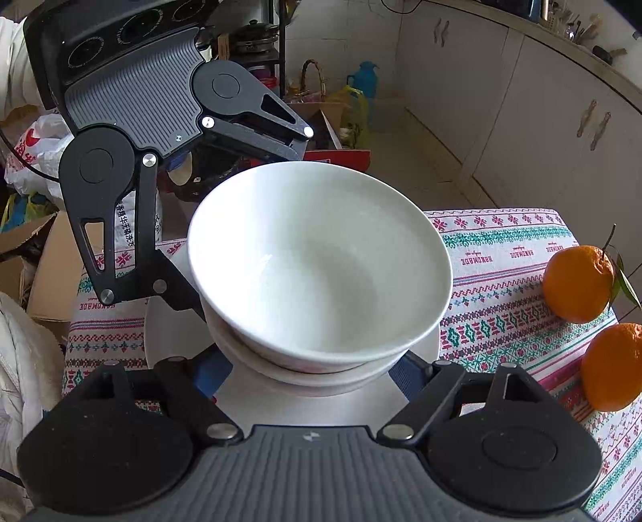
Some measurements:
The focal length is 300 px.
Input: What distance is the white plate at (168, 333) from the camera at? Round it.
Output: 0.17 m
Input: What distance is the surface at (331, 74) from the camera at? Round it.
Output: 1.35 m
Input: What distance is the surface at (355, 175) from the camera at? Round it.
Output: 0.14 m
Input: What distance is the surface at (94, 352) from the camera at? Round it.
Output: 0.19 m
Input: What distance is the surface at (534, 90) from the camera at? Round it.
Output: 0.63 m
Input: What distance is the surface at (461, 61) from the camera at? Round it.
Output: 0.89 m
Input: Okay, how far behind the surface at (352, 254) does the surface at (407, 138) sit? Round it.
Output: 1.27 m
